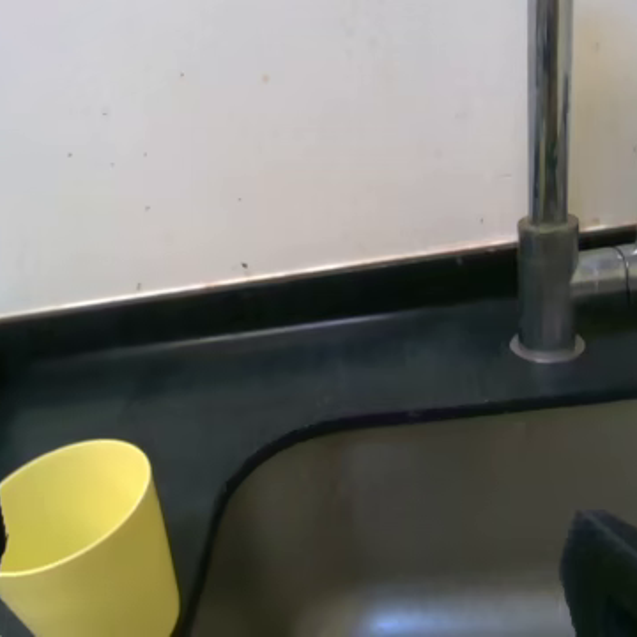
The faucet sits 34.3 cm from the gripper's fingertips.
